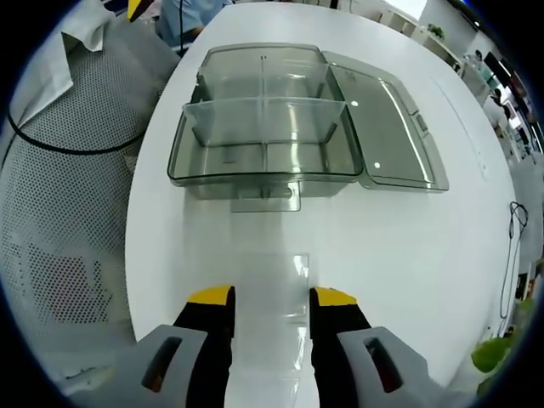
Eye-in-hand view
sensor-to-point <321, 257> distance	0.125 metres.
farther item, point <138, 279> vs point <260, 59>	Point <260, 59>.
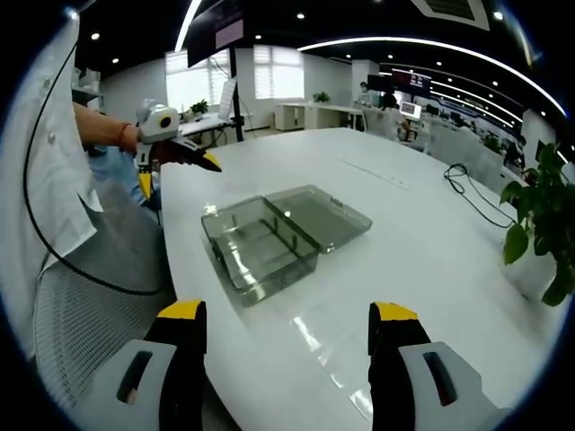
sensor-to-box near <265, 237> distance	0.311 metres.
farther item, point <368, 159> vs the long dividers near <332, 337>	Point <368, 159>.
